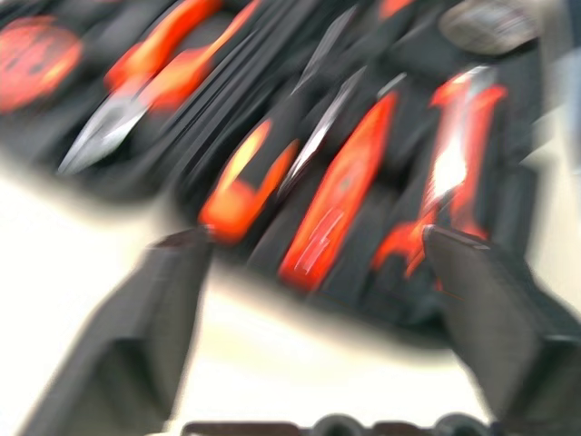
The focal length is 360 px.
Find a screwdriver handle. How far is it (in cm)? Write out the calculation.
Pixel: (146, 58)
Opposite edges: (153, 30), (172, 51)
Apparent size = sqrt((172 - 153)^2 + (51 - 30)^2) = 28 px
True size: about 1.5 cm
Distance = focal length * true size / apparent size = 360 * 1.5 / 28 = 19.3 cm
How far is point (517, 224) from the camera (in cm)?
14.7
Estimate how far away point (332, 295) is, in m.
0.13
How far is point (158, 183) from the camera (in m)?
0.15
